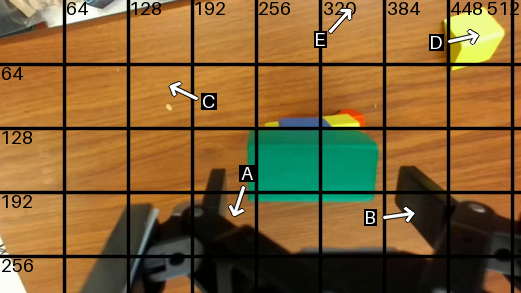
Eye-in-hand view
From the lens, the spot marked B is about 146 millimeters away.
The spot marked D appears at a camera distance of 220 millimeters.
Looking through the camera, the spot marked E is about 234 millimeters away.
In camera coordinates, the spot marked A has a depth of 290 millimeters.
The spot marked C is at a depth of 255 millimeters.
